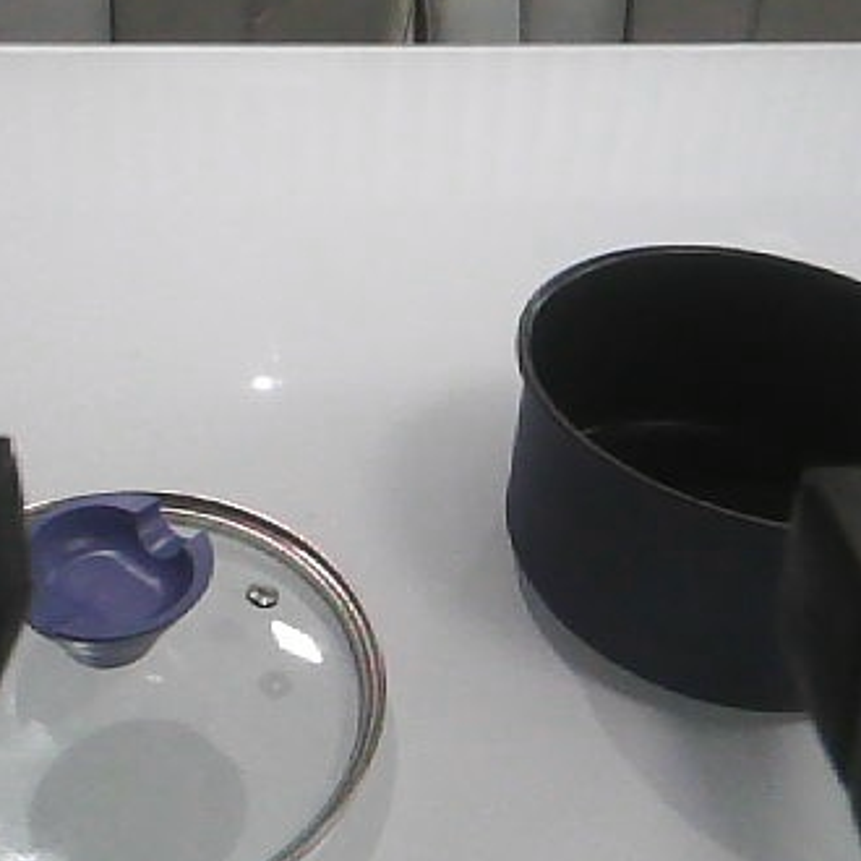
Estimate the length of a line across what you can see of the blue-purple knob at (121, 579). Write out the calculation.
Physical size ≈ 5.4 cm
Endpoints: (121, 494), (121, 664)
Size in the image = 664 - 494 = 170 px
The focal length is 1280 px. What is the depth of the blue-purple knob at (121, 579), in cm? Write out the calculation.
Depth = focal length · physical size / size in the image = 1280 · 5.4 / 170 = 40.7 cm
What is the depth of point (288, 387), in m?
0.561
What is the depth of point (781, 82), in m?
0.936
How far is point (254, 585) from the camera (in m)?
0.455
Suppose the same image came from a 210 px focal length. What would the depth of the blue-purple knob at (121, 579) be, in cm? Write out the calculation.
Depth = focal length · physical size / size in the image = 210 · 5.4 / 170 = 6.7 cm
